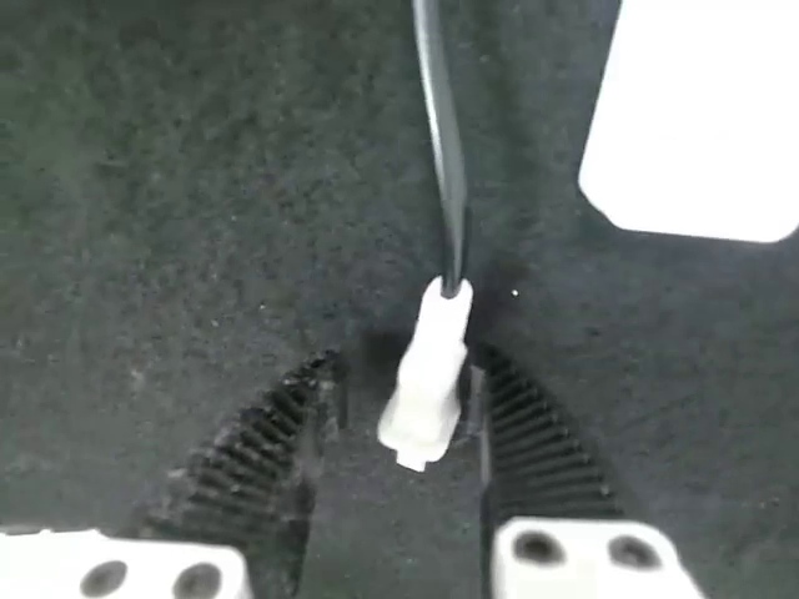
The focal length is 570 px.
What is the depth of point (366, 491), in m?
0.151
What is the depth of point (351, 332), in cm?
12.6
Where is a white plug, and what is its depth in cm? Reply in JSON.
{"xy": [420, 417], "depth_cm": 11.8}
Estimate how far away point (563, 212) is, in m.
0.109
